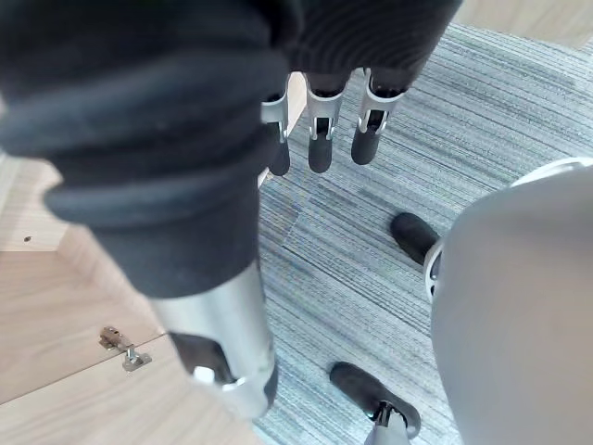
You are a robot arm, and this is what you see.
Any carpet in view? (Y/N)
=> Y
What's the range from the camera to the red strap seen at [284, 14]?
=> Not in this picture
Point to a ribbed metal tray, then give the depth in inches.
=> No ribbed metal tray in view
